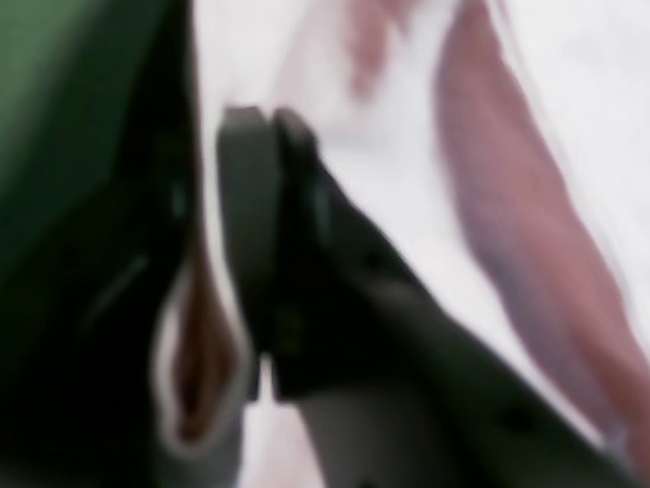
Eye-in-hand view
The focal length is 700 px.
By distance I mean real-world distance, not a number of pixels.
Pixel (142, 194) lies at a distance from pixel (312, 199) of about 0.02 m.
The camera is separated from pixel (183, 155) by 0.10 m.
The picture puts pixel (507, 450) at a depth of 0.06 m.
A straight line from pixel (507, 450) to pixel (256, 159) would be 0.05 m long.
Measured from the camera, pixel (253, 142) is 0.10 m away.
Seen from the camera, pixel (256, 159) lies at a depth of 0.10 m.
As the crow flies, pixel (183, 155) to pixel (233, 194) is 0.01 m.
